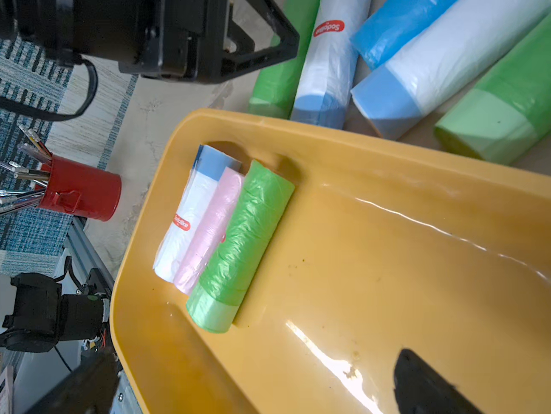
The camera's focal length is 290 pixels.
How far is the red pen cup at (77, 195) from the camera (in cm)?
49.9
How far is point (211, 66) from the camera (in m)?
0.153
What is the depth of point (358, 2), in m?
0.247
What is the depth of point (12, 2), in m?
0.123
